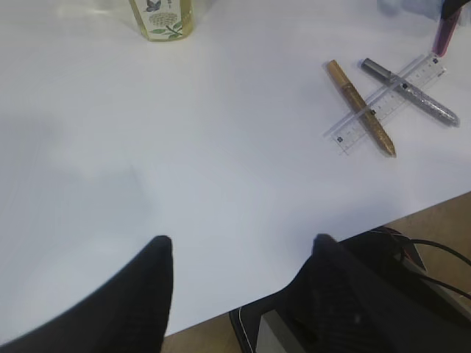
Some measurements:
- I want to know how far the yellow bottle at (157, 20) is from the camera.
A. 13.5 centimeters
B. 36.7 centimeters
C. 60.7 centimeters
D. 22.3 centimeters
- B
